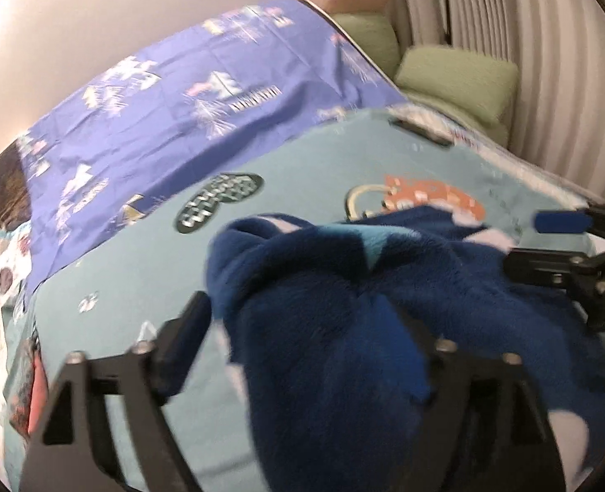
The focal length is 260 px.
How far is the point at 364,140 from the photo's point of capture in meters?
0.416

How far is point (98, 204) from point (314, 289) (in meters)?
0.698

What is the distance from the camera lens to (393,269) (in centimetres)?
13.5

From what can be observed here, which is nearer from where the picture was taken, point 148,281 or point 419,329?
point 419,329

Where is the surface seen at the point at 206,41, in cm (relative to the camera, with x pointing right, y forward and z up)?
(-36.6, 69.3, 78.4)

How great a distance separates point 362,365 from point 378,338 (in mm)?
13

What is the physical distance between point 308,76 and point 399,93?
322 mm

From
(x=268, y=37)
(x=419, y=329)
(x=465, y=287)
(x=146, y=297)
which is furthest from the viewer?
(x=268, y=37)

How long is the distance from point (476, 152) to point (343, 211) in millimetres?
391

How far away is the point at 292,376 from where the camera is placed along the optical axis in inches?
3.88

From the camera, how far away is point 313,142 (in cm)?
44.4

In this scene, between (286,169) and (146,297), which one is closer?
(146,297)

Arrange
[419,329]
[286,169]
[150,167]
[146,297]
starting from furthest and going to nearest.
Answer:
[150,167]
[286,169]
[146,297]
[419,329]

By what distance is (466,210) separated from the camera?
245mm

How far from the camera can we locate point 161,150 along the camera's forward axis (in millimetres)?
570

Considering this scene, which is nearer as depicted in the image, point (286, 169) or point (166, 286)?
point (166, 286)

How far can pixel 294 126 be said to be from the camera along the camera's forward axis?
0.628 m

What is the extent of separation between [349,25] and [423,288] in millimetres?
1180

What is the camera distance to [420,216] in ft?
0.641

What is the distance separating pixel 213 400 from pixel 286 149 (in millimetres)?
411

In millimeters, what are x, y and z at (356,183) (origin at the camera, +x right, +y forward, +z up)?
(69, 312, 78)

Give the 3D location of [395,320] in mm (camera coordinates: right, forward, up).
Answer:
(36, 91, -29)

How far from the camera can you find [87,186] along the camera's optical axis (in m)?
0.570
